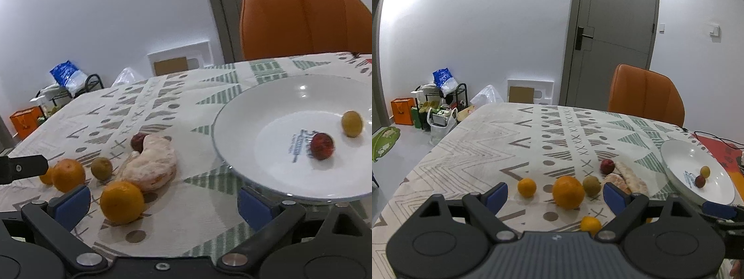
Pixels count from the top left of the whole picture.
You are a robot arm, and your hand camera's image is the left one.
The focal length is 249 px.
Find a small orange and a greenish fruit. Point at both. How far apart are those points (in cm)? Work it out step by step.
Small orange: pixel (122, 202), depth ≈ 20.4 cm
Greenish fruit: pixel (101, 168), depth ≈ 28.1 cm
Offset across the image ≈ 4.0 cm
Depth offset = 28.1 - 20.4 = 7.7 cm
Straight-line distance = √(offset across the image² + depth offset²) = √(4.0² + 7.7²) = 8.7 cm
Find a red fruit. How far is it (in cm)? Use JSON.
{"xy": [321, 146], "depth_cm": 19.4}
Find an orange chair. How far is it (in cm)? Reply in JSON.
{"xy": [308, 19], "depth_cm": 62.2}
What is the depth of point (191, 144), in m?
0.291
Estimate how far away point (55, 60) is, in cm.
202.8
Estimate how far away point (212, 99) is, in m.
0.376
